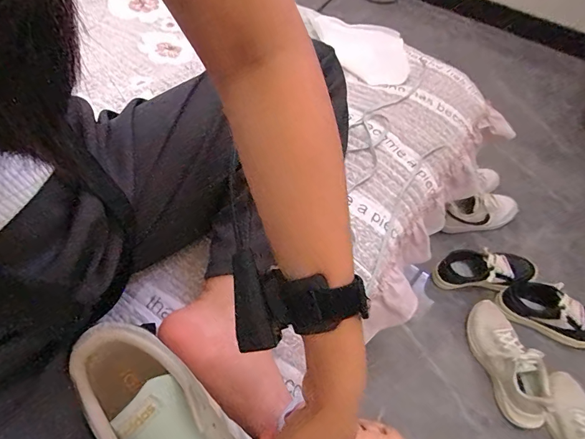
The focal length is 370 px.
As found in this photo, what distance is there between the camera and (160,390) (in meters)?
0.295

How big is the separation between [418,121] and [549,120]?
116.6cm

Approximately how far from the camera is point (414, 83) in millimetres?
637

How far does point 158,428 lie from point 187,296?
6.24 inches

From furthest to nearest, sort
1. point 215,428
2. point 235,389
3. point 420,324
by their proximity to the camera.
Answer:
1. point 420,324
2. point 235,389
3. point 215,428

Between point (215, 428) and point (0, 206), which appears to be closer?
point (0, 206)

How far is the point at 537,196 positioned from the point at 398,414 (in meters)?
0.854

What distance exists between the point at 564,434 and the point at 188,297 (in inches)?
29.93

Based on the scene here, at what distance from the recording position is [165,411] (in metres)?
0.289

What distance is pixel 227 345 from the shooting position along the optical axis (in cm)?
35.2

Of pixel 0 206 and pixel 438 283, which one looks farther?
pixel 438 283

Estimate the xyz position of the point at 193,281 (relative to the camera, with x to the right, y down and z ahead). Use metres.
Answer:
(-0.116, 0.072, 0.434)

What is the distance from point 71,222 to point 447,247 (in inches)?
34.45

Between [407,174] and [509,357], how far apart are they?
484 millimetres

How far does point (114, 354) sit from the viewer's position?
336mm

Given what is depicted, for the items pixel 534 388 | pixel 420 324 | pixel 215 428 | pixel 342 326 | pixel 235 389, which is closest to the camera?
pixel 342 326

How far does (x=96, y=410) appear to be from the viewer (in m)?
0.293

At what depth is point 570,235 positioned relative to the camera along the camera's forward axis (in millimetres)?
1197

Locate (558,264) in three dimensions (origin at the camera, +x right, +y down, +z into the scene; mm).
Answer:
(762, 128, 1064)

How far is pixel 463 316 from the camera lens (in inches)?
35.01

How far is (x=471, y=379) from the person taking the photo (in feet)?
2.643

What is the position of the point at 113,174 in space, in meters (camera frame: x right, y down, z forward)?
(-0.168, -0.042, 0.350)
